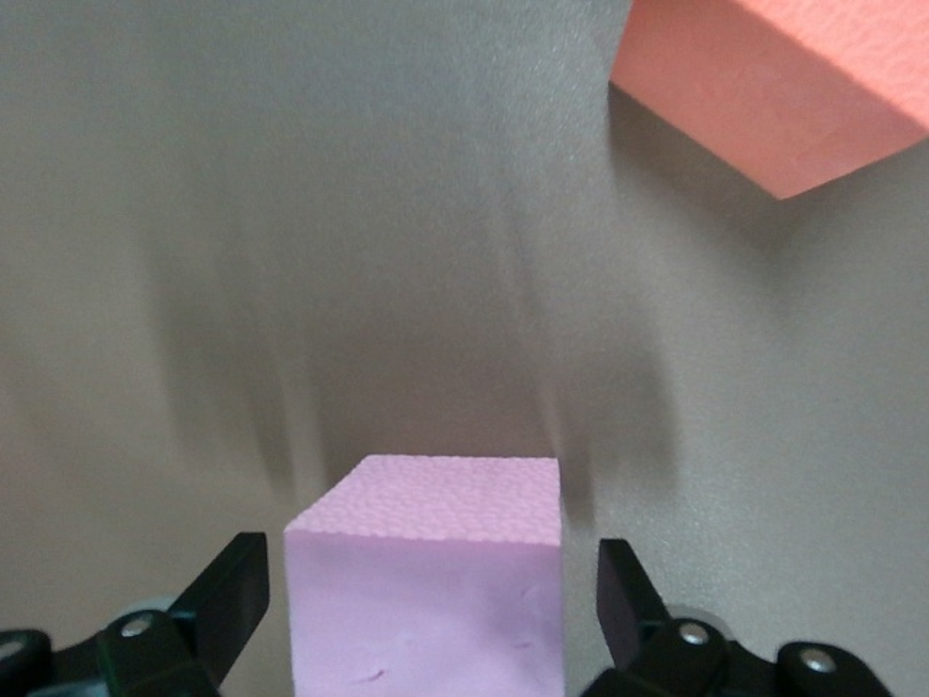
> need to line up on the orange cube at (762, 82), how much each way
right by 70 mm, up by 121 mm
